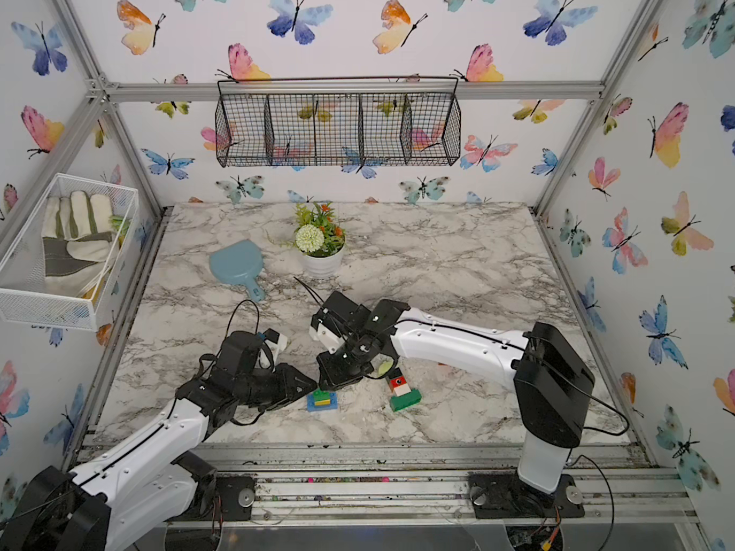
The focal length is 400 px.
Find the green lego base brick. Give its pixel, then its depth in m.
(401, 402), 0.852 m
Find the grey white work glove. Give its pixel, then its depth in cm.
(81, 244), 76.7 cm
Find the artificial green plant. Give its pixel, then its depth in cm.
(317, 234), 93.3 cm
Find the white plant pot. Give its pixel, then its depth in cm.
(315, 265), 103.2 cm
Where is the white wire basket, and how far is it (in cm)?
(81, 244), 76.7 cm
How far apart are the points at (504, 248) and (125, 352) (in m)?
1.03
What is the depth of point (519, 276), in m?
1.09
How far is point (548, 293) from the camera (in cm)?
104.9
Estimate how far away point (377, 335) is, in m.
0.59
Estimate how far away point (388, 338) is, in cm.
58.5
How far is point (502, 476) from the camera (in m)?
0.78
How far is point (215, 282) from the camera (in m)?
1.07
